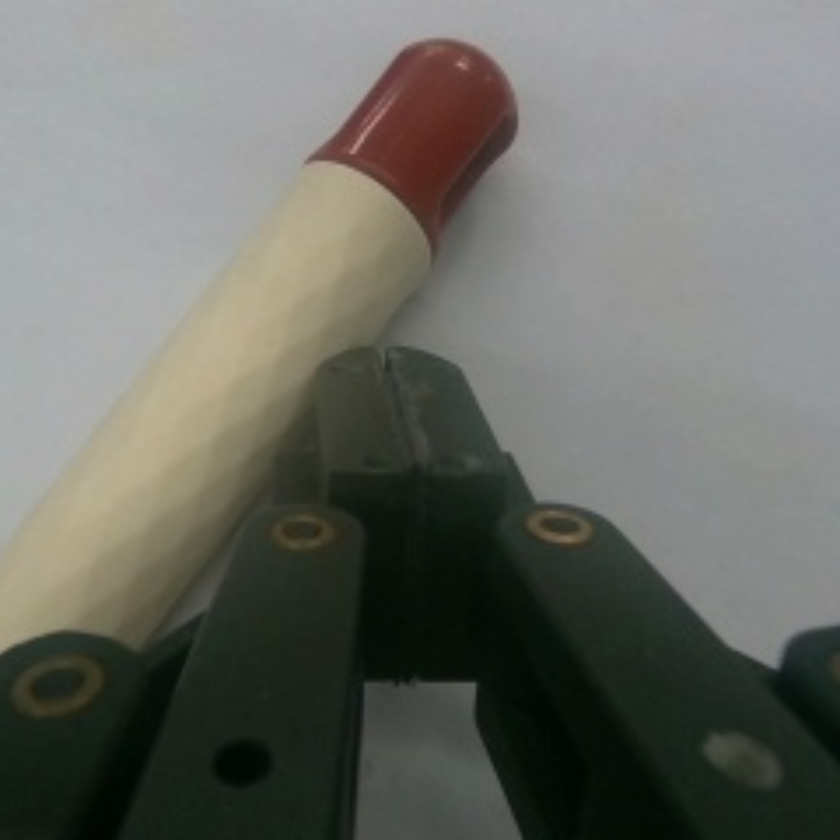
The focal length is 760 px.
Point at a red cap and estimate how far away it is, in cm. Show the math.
Position in the image: (428, 113)
Edge pixels: (371, 88), (480, 170)
Size in the image = sqrt((480 - 371)^2 + (170 - 88)^2) = 136 px
True size: about 2.1 cm
Distance = focal length * true size / size in the image = 760 * 2.1 / 136 = 11.7 cm
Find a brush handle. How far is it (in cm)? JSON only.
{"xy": [197, 421], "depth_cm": 9.4}
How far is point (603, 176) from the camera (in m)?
0.127
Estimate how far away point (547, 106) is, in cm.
13.2
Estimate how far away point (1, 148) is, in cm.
13.5
